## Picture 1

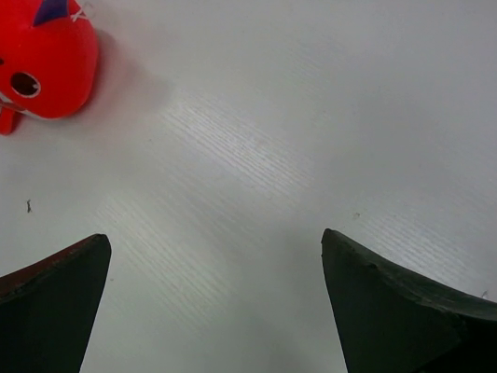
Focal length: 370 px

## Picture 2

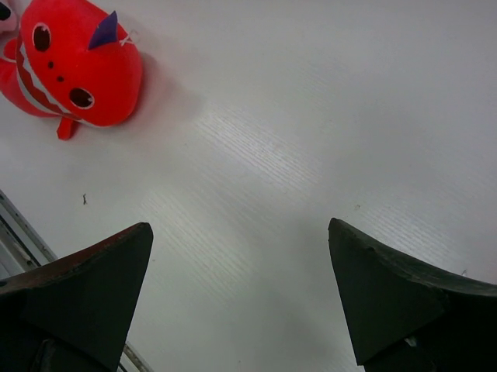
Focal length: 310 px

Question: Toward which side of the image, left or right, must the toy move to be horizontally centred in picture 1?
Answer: right

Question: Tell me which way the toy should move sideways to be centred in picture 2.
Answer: right

